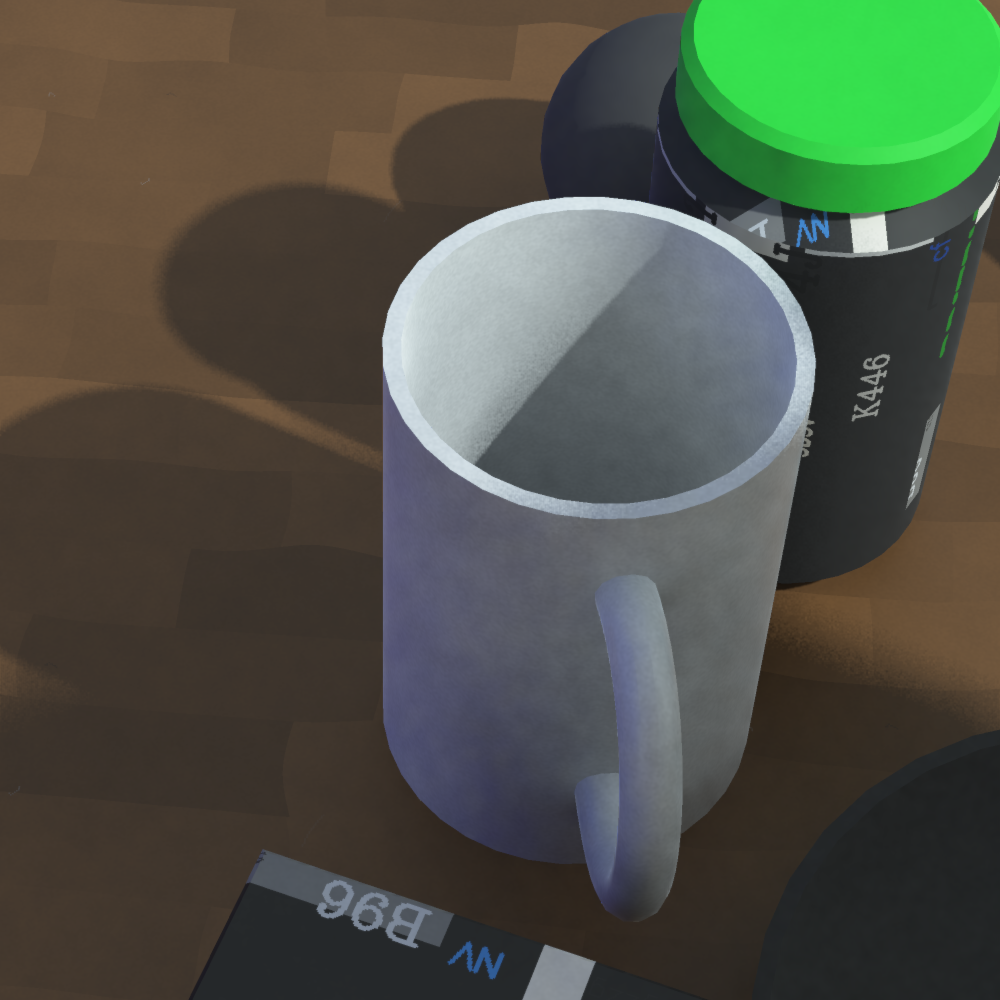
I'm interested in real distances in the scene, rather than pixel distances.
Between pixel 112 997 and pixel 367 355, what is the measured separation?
0.514 feet

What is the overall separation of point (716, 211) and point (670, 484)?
63 millimetres

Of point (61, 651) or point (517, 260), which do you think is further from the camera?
point (61, 651)

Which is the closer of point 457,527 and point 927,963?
point 457,527

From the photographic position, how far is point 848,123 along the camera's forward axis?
0.435 metres

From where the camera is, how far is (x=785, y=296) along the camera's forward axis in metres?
0.433

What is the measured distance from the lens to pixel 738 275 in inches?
17.36

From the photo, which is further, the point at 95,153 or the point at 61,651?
the point at 95,153

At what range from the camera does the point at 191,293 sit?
1.859 feet

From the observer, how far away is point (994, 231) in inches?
23.09

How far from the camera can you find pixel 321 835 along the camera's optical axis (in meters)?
0.483

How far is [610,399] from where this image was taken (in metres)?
0.481

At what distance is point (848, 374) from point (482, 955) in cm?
13.2

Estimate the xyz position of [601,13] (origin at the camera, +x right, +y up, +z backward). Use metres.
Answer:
(0.024, 0.115, -0.628)

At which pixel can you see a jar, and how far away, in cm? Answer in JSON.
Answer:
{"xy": [847, 222], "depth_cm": 44.3}

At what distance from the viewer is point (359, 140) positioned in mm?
598

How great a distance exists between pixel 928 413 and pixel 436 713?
0.361 ft

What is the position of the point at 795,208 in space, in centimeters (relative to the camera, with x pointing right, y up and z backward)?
(5.0, 4.9, -44.4)
